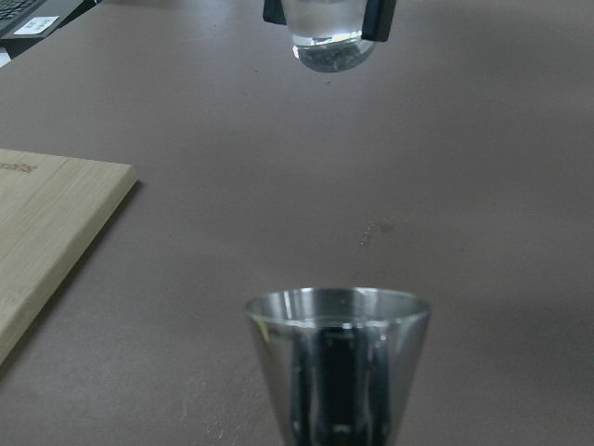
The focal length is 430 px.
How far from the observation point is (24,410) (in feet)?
0.82

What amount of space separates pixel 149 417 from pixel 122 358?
0.148ft

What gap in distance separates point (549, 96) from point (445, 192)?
0.711 ft

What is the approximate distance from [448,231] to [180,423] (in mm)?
233

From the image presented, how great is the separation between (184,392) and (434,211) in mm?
233

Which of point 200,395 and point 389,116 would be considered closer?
point 200,395

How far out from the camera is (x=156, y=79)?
1.757ft

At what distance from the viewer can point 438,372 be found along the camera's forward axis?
0.26 m

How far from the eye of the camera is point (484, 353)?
0.27 meters

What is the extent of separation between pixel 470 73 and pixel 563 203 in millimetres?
229

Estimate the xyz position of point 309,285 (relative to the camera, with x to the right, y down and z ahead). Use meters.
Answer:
(0.009, 0.043, 0.306)

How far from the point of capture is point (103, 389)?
10.13 inches

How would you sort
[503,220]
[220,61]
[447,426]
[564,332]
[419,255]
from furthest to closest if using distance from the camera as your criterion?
[220,61]
[503,220]
[419,255]
[564,332]
[447,426]

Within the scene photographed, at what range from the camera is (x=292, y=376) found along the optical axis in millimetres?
88

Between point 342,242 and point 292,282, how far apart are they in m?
0.05

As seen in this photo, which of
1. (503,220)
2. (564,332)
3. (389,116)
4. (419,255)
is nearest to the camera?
(564,332)

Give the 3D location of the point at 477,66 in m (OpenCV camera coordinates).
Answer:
(0.221, -0.195, 0.529)

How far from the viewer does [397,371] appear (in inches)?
5.99

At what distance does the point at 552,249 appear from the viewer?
12.66 inches

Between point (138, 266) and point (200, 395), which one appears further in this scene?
point (138, 266)

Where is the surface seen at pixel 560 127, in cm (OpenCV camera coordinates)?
(26.4, -9.8, 43.2)

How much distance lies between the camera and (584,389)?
247 mm

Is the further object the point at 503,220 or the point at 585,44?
the point at 585,44
